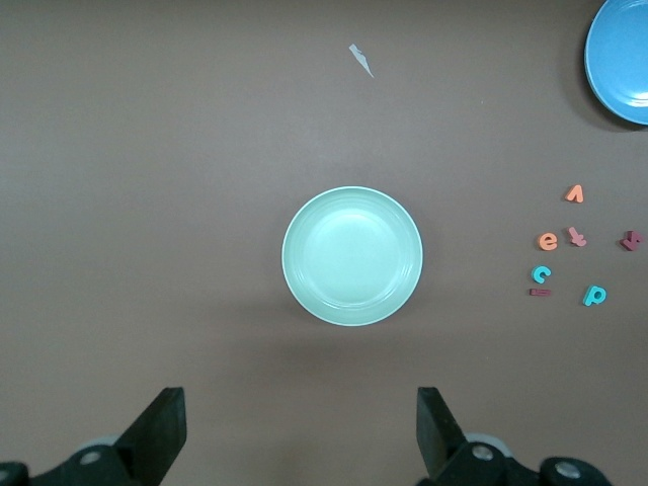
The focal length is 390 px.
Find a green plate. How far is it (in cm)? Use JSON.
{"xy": [351, 255], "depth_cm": 57.1}
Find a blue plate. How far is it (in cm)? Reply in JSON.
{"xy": [623, 61], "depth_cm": 54.1}
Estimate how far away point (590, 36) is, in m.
0.527
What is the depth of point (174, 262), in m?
0.579
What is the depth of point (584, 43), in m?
0.546
